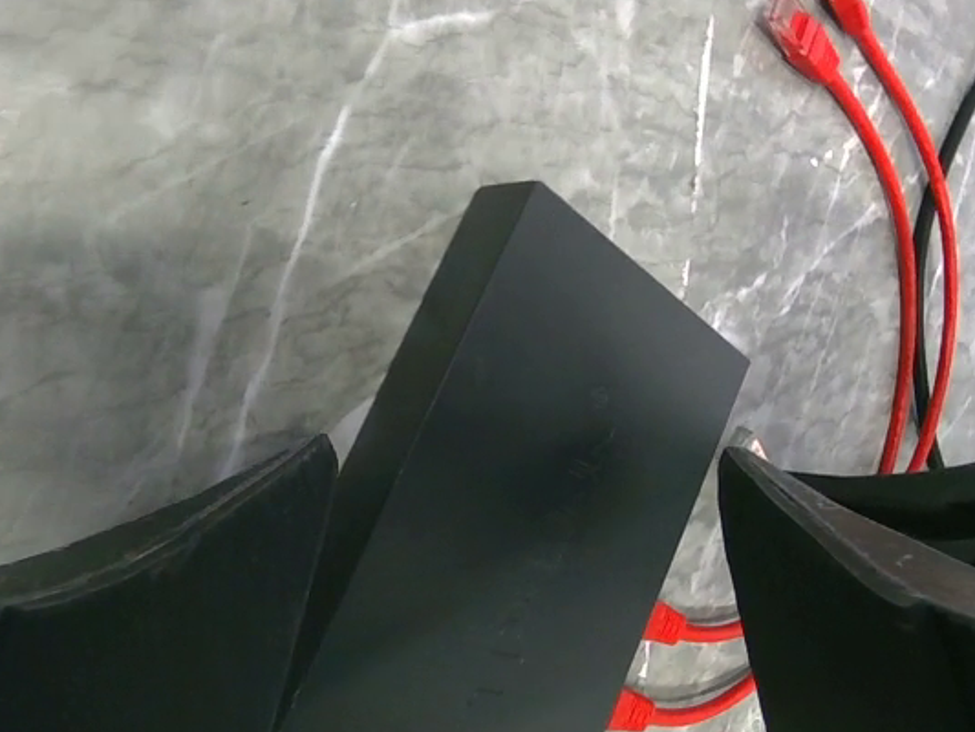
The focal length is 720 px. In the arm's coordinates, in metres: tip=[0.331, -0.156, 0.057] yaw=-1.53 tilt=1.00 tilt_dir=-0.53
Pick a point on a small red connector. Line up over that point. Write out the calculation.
Small red connector: pixel (800, 37)
Going straight down, the gripper lands at: (475, 448)
Error right in the picture ≈ 0.137 m
Error up in the picture ≈ 0.126 m
Picture right, in the arm's axes = (cos(yaw), sin(yaw)) = (cos(-1.53), sin(-1.53)) = (0.041, -0.999)
Picture up, in the arm's axes = (-sin(yaw), cos(yaw)) = (0.999, 0.041)
Move = error right · picture right + error up · picture up = 0.137 · (0.041, -0.999) + 0.126 · (0.999, 0.041) = (0.131, -0.132) m
Goal = tip + move = (0.331, -0.156) + (0.131, -0.132) = (0.462, -0.288) m
Length of the move = √(0.131² + (-0.132)²) = 0.186 m
Already lined up (within 0.02 m)? 0.186 ≥ 0.02, so no
